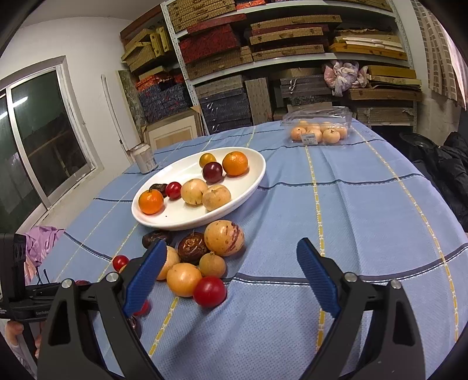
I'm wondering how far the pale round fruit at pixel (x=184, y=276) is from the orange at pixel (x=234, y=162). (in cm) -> I'd say 21.9 centimeters.
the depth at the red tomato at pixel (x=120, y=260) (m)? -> 0.209 meters.
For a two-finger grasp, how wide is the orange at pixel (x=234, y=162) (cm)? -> Something like 4.8 centimeters.
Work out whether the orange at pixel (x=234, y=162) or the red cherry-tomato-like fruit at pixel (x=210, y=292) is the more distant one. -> The orange lies farther out.
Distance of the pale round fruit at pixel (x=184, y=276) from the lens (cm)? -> It's 16.3 centimeters away.
